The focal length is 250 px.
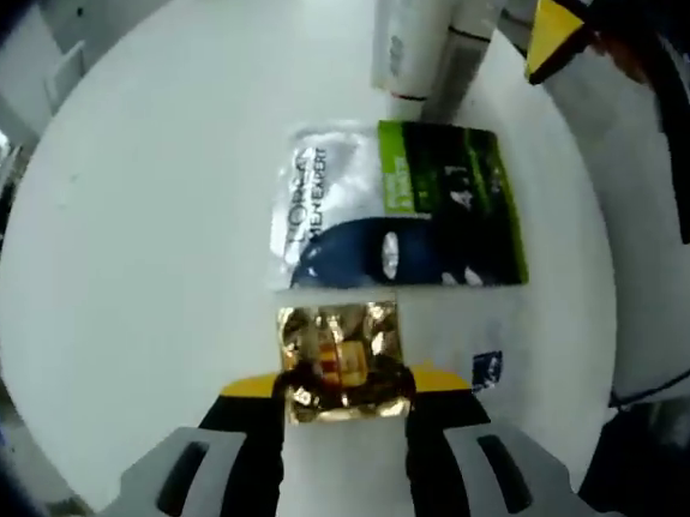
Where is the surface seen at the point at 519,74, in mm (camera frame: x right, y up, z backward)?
(220, 229, -200)

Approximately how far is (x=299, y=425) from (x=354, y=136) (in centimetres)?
18.2

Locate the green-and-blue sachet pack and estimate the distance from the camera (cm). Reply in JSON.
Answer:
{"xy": [403, 221], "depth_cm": 14.1}

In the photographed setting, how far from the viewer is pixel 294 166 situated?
0.508ft

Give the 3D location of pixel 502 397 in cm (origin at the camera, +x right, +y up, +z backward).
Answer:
(9.5, -8.5, -11.6)

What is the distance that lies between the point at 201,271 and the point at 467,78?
21.0cm

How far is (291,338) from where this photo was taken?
12.7 cm

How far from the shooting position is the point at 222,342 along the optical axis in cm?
12.8

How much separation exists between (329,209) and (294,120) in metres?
0.083

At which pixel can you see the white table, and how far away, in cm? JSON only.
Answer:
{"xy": [133, 206], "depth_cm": 15.3}

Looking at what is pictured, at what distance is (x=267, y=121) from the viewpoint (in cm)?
16.9

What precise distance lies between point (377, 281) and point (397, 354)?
0.040 meters

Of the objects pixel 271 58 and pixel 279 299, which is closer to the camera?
pixel 279 299

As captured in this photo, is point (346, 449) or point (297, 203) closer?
point (346, 449)

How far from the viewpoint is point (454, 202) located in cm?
14.5

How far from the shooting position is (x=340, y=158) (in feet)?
0.508

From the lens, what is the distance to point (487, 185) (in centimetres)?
14.9

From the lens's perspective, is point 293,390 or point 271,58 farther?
point 271,58

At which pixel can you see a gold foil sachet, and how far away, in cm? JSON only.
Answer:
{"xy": [340, 356], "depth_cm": 12.4}

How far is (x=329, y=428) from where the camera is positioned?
0.115 metres
